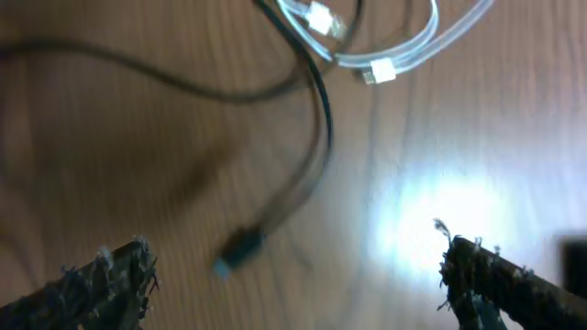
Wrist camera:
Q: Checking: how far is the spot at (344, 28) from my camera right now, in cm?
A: 21.1cm
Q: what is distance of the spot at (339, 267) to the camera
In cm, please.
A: 21.9cm
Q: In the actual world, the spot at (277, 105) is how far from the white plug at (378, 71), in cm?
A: 7.8cm
